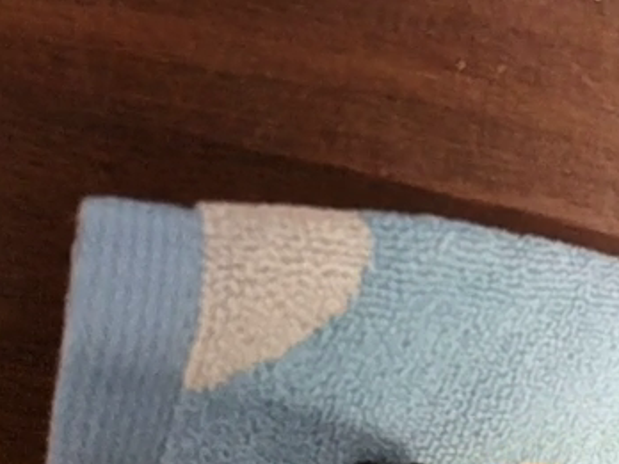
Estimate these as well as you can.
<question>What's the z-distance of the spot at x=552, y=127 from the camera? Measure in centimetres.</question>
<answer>10.3</answer>
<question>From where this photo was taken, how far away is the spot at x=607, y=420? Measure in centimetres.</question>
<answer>11.1</answer>
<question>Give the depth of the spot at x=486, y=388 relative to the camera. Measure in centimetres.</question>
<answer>10.1</answer>
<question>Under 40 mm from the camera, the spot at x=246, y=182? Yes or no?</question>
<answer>No.</answer>
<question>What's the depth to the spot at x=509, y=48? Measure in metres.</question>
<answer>0.099</answer>
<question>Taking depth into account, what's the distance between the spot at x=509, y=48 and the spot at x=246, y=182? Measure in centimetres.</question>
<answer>5.2</answer>
